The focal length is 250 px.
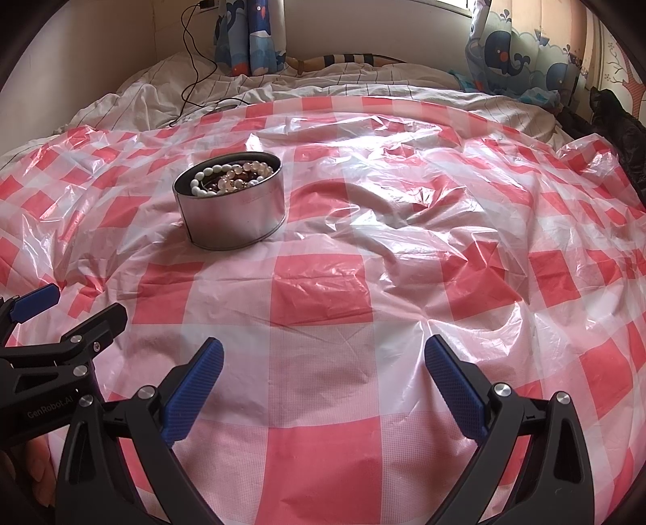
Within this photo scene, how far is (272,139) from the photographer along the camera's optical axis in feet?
1.00

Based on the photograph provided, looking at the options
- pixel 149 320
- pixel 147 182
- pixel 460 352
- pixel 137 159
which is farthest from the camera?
pixel 137 159

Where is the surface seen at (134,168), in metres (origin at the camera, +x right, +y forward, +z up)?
(-0.304, 0.286, 0.165)

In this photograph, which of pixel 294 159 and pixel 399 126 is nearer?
pixel 294 159

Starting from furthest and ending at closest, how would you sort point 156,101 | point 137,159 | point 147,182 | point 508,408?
1. point 156,101
2. point 137,159
3. point 147,182
4. point 508,408

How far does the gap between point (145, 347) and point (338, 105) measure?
0.47m

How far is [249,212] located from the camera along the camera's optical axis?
7.02 inches

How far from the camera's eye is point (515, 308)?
0.13 m

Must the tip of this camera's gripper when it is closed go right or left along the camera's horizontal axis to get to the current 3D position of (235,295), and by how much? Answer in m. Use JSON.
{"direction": "left", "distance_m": 0.055}

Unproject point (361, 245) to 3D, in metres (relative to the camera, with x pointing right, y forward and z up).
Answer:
(0.027, 0.176, 0.018)

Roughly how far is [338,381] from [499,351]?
0.313 feet

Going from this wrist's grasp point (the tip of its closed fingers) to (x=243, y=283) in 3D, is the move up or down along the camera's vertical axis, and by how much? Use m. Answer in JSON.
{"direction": "up", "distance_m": 0.029}

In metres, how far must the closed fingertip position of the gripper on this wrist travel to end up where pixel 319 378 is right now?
0.02

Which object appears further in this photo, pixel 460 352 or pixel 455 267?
pixel 455 267

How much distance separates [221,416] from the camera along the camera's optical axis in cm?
10.7

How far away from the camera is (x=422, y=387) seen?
0.358 ft

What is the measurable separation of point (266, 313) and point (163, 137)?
0.52 m

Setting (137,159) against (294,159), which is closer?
(294,159)

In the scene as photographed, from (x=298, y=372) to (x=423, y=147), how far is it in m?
0.35

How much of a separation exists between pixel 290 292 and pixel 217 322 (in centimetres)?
4.8

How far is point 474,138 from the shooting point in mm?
378

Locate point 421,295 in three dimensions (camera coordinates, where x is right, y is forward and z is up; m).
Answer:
(0.063, 0.152, -0.016)

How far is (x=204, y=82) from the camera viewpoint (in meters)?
0.54

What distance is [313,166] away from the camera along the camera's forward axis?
262mm

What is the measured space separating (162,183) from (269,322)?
0.23m

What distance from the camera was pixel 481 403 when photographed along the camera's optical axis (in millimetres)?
58

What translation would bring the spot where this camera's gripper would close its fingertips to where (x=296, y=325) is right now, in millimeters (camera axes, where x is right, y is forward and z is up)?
(-16, 5, 7)
